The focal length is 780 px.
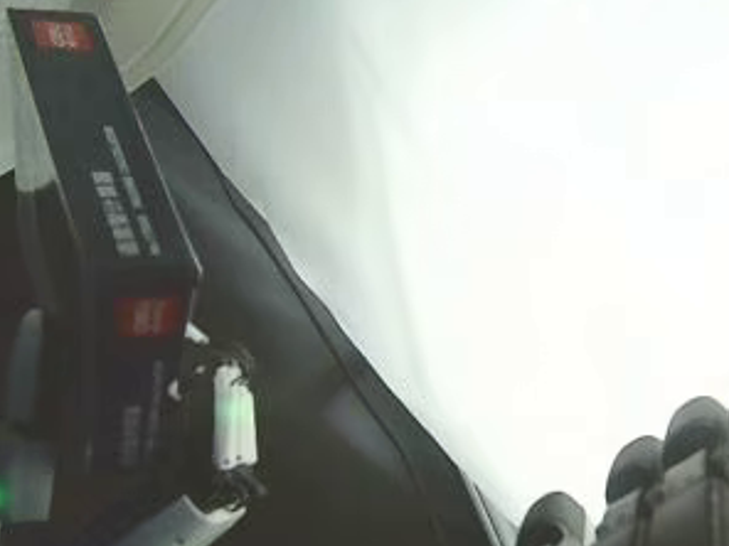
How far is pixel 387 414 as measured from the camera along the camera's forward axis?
0.55m

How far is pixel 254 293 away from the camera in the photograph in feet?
1.80

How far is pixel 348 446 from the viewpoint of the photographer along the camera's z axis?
548 millimetres

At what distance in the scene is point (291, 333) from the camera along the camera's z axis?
1.815 ft

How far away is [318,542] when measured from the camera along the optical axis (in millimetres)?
538

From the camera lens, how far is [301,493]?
54.3 cm
